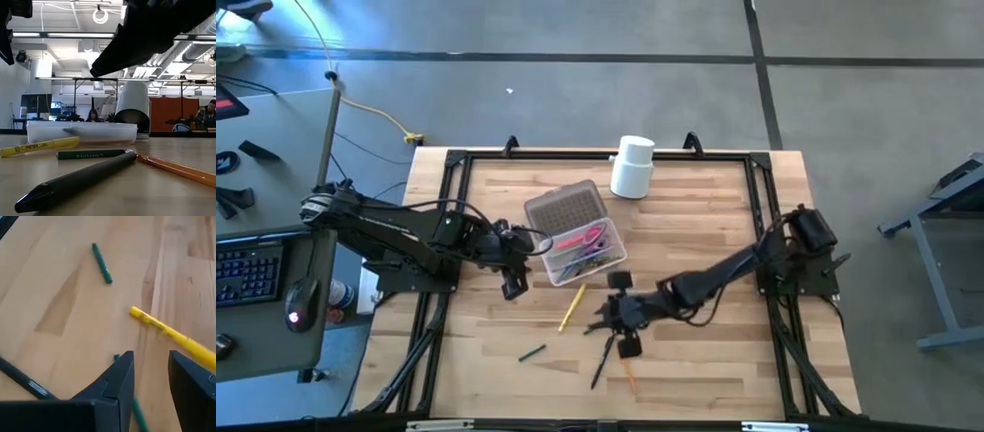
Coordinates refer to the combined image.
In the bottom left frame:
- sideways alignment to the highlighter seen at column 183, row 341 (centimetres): right 4.5
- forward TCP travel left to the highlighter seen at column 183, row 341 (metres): 0.099
